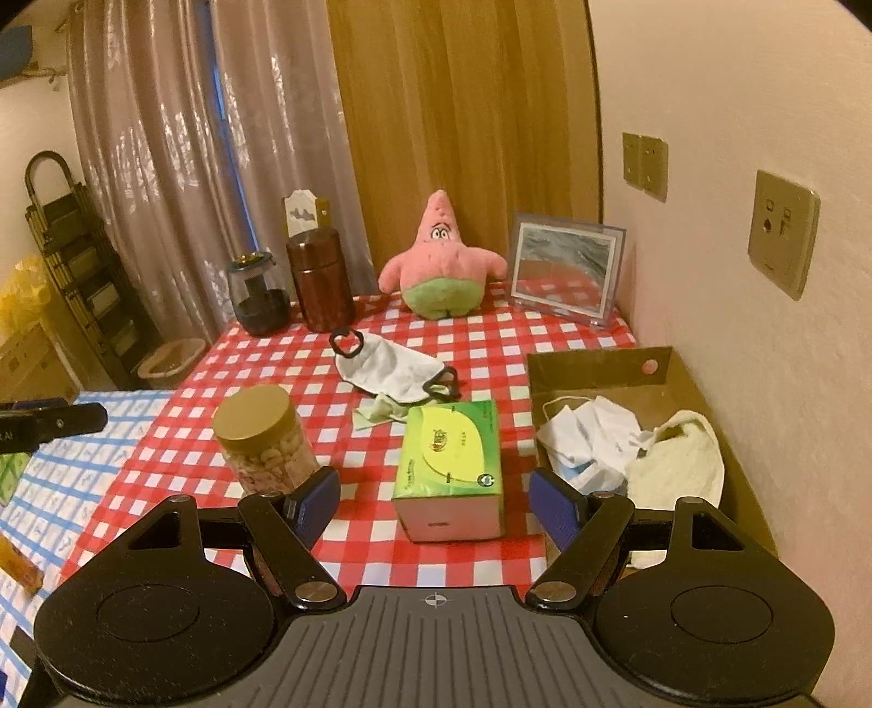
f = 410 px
Taking the camera as the origin, where is the tan-lidded jar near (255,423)? Express it as x, y, z in cm along x right, y down, z forward.
(-18.1, 4.9, 38.4)

Identify the white face mask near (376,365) and give its position relative to the camera as x, y, z in cm, using the axes x right, y down, z forward.
(-9.0, -1.7, 63.3)

